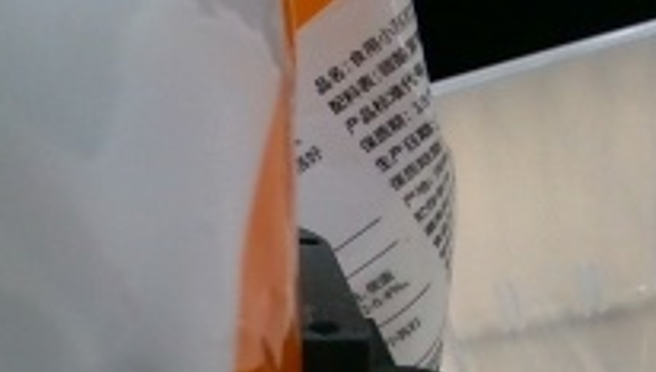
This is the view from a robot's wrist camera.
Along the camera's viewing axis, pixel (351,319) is 3.2 inches out.
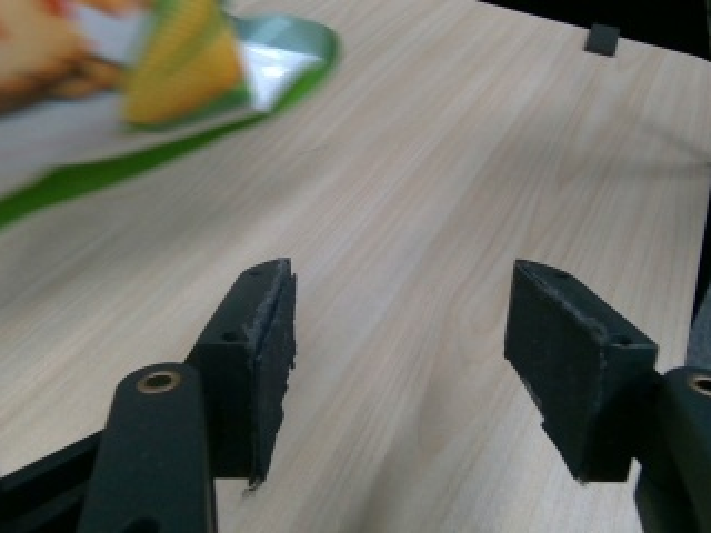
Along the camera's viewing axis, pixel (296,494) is 5.6 inches out.
